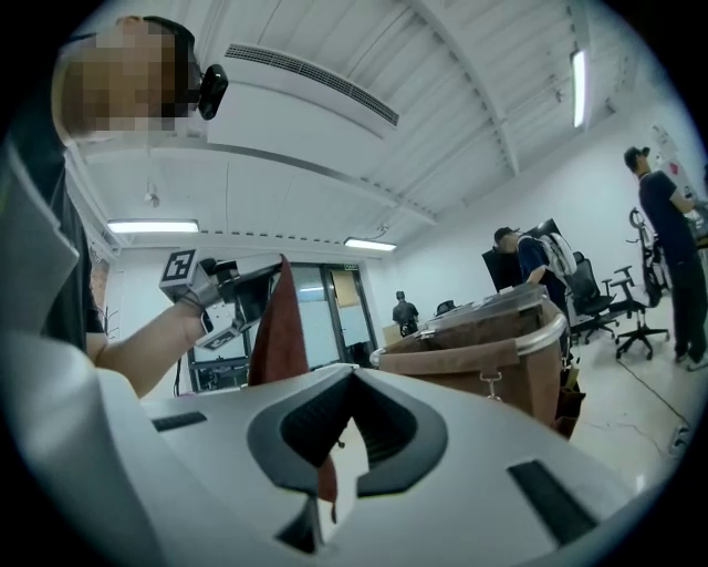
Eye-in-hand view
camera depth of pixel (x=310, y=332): 322.1 cm
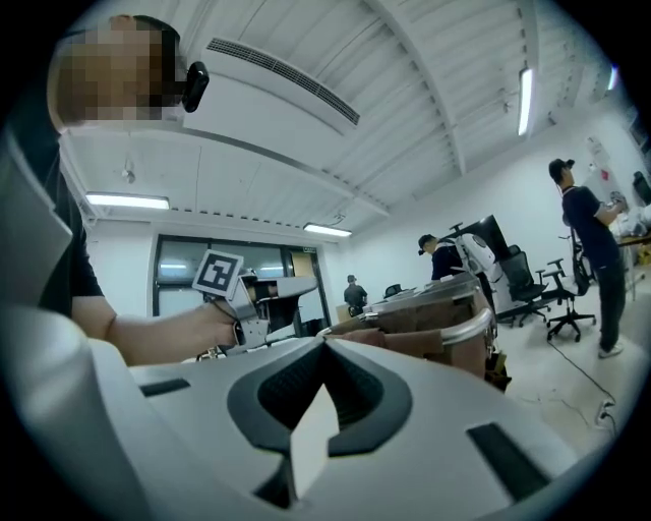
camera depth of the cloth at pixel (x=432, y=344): 18.3 cm
